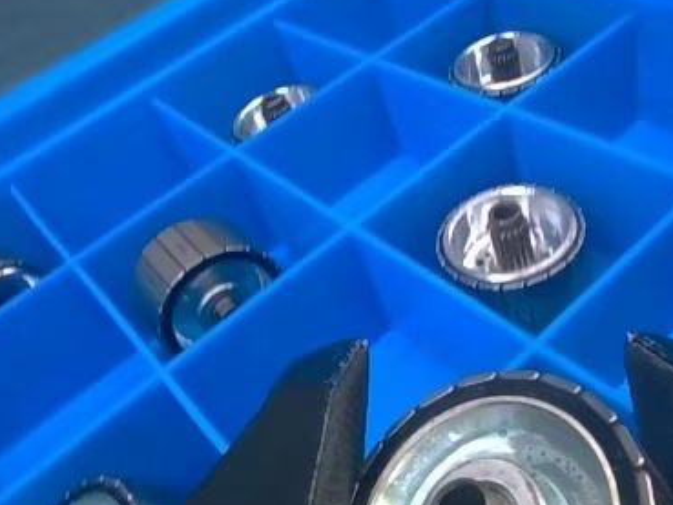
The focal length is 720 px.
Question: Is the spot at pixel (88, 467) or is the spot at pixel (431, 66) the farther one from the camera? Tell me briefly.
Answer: Probably the spot at pixel (431, 66).

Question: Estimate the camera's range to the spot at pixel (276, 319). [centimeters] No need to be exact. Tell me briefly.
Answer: Roughly 17 centimetres from the viewpoint.

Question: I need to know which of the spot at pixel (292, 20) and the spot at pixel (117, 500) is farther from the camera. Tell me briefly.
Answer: Looks like the spot at pixel (292, 20).

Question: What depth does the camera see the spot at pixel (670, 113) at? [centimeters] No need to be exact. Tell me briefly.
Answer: Estimated at 20 centimetres.

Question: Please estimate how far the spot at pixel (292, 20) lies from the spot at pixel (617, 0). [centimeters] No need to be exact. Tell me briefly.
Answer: Looks like 11 centimetres.

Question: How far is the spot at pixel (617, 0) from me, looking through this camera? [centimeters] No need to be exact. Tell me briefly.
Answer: Estimated at 20 centimetres.

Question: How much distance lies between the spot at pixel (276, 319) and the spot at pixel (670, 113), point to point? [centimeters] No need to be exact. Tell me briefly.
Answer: 13 centimetres

